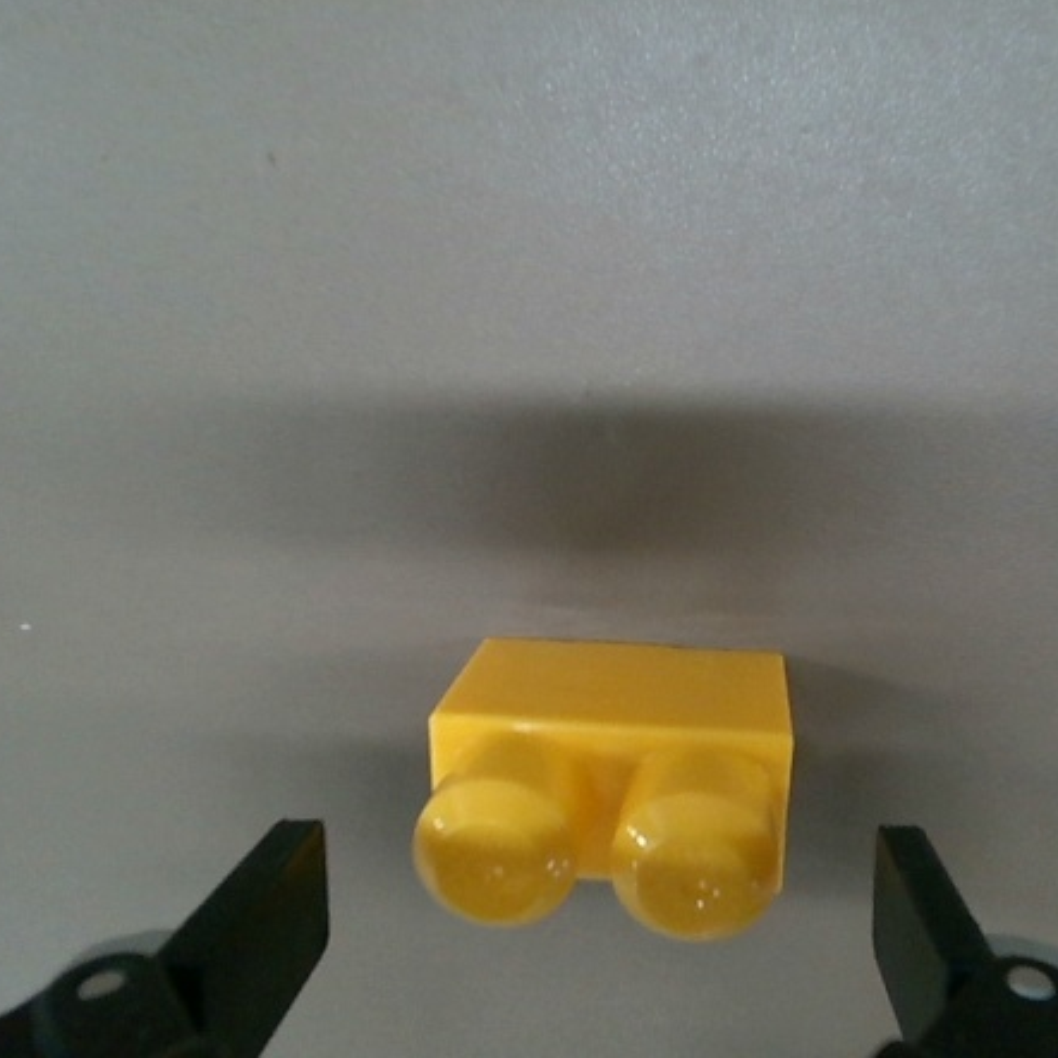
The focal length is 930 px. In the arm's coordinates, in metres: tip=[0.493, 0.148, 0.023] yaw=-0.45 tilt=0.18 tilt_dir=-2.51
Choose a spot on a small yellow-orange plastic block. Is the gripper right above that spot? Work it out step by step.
Small yellow-orange plastic block: pixel (625, 764)
Where the gripper would land: (605, 844)
Offset right in the picture ≈ 0.006 m
Offset up in the picture ≈ 0.018 m
Picture right, in the arm's axes = (cos(yaw), sin(yaw)) = (cos(-0.45), sin(-0.45)) = (0.900, -0.435)
Picture up, in the arm's axes = (-sin(yaw), cos(yaw)) = (0.435, 0.900)
Move = offset right × picture right + offset up × picture up = 0.006 × (0.900, -0.435) + 0.018 × (0.435, 0.900) = (0.013, 0.014) m
Target = tip + move = (0.493, 0.148) + (0.013, 0.014) = (0.506, 0.162) m
Length of the move = √(0.013² + 0.014²) = 0.019 m
Lined up (within 0.02 m)? 0.019 < 0.02, so yes
